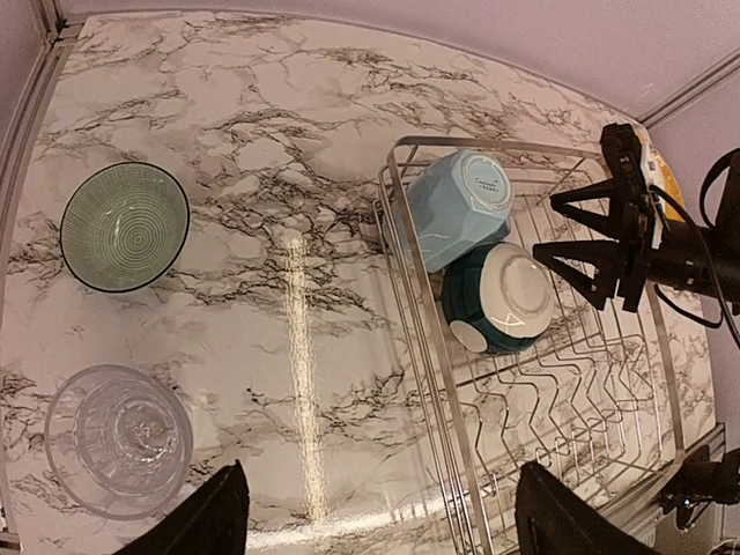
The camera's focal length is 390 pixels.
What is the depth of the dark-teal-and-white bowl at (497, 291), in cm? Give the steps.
Actual span: about 9.9 cm
Edges: (497, 244), (497, 353)
Span in the image = 353 - 244 = 109 px
Depth = focal length * actual span / span in the image = 390 * 9.9 / 109 = 35.4 cm
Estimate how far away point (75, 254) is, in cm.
24.7
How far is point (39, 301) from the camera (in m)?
0.27
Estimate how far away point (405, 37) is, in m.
0.50
